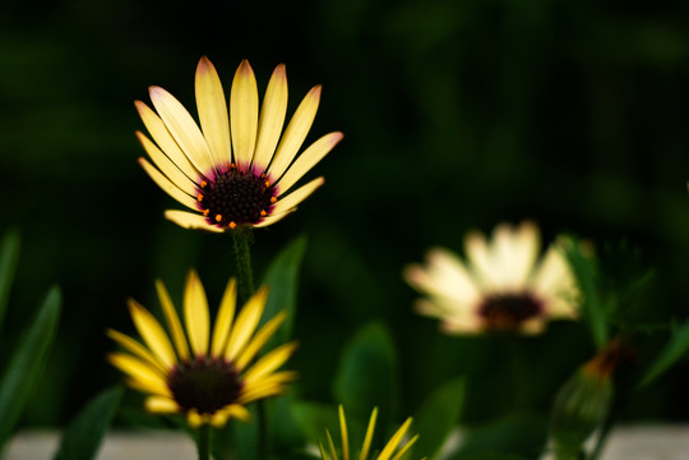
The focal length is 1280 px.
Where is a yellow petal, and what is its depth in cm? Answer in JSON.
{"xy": [213, 111], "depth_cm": 30.3}
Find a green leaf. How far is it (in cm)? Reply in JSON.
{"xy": [283, 288], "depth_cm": 34.2}
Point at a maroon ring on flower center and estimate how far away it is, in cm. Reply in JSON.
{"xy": [236, 197], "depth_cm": 30.1}
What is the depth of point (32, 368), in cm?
32.6
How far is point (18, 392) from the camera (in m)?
0.326
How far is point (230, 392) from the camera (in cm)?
28.5
